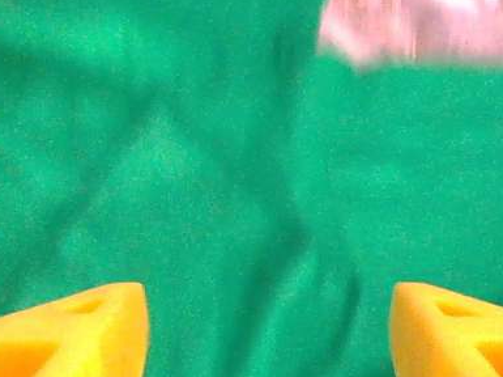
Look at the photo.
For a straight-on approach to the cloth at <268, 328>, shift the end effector 0 centimeters to the right and 13 centimeters down.
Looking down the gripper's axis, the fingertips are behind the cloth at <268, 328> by 12 centimeters.
